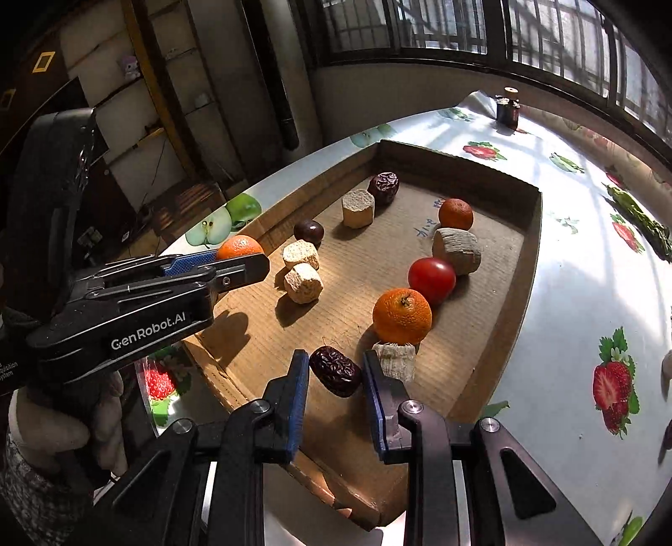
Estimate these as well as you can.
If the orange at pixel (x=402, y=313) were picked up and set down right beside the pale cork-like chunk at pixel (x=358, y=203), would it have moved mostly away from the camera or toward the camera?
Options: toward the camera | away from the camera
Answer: away from the camera
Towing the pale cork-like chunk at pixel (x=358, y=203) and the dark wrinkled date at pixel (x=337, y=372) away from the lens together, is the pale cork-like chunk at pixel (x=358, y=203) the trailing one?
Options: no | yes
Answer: no
